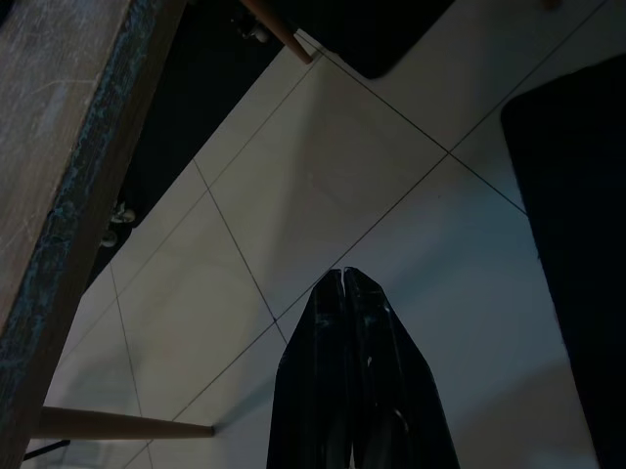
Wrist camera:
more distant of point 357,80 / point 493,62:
point 357,80
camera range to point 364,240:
989 mm
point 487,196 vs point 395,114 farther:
point 395,114
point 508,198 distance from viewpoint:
805 mm
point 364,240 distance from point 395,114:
357 mm
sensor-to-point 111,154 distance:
184 mm
